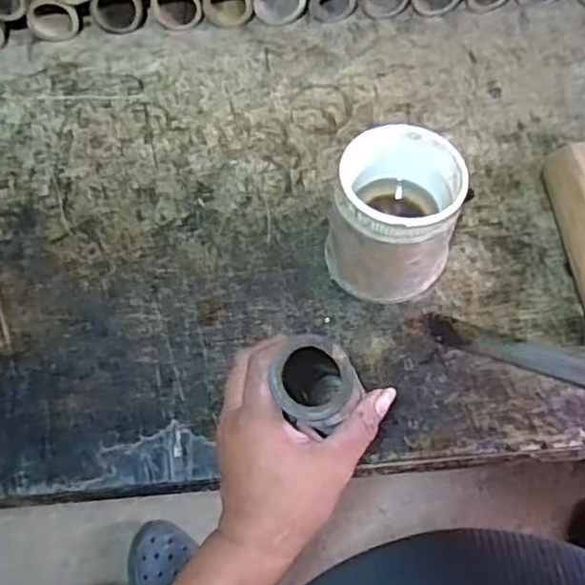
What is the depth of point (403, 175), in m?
0.53
